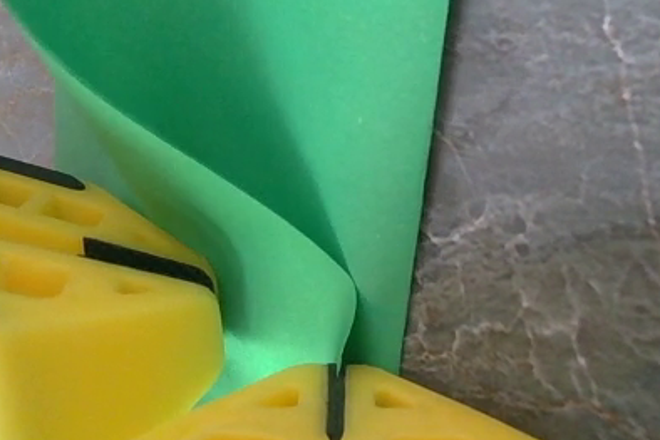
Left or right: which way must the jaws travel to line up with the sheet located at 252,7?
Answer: Left, that's it.
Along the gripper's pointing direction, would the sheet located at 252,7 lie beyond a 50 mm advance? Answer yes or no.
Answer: no
